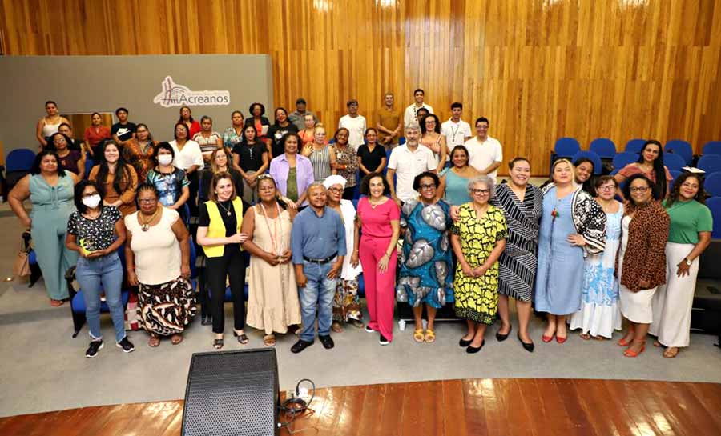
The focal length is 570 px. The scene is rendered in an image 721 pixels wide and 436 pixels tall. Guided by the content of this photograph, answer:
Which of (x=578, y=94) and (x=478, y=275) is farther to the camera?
(x=578, y=94)

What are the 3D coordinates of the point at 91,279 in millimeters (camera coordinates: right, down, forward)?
(-2311, 530, 4914)

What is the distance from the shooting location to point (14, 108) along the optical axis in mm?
10469

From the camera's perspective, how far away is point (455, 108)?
8.79 m

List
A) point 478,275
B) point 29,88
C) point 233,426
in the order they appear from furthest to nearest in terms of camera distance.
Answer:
point 29,88
point 478,275
point 233,426

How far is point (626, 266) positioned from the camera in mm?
4812

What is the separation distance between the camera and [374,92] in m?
11.5

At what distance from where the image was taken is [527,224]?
15.8ft

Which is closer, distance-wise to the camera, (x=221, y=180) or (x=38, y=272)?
(x=221, y=180)

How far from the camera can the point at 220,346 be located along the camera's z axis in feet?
16.7

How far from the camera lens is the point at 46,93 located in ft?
34.6

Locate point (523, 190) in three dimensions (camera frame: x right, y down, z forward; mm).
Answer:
(1381, -231, 4844)

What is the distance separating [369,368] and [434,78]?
7889mm

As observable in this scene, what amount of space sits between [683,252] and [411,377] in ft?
8.17

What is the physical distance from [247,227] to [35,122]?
783 cm

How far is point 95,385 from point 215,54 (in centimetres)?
781

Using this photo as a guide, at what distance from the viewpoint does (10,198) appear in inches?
224

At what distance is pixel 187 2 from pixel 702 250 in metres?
10.3

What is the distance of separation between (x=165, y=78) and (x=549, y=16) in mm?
7385

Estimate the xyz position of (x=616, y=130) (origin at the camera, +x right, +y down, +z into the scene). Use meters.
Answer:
(5.06, -1.74, 11.30)

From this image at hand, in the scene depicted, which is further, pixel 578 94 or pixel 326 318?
pixel 578 94

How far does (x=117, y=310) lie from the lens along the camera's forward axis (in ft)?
16.5

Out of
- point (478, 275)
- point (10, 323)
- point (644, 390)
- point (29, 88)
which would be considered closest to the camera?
point (644, 390)
